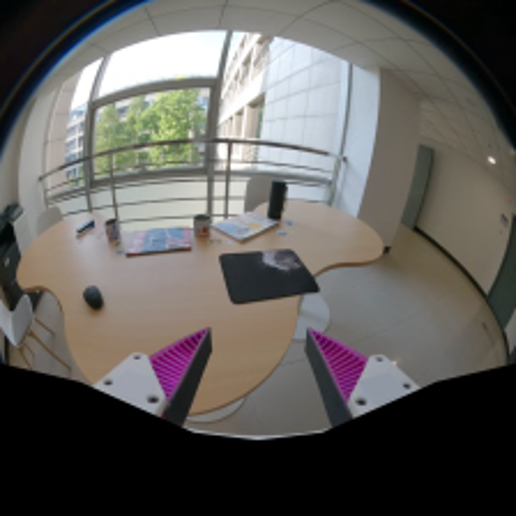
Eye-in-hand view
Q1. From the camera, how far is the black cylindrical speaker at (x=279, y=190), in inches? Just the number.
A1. 39.3

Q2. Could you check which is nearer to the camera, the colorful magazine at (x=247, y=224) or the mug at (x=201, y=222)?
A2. mug

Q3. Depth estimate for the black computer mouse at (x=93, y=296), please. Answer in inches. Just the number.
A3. 17.0

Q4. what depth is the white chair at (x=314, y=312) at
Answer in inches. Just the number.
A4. 59.8

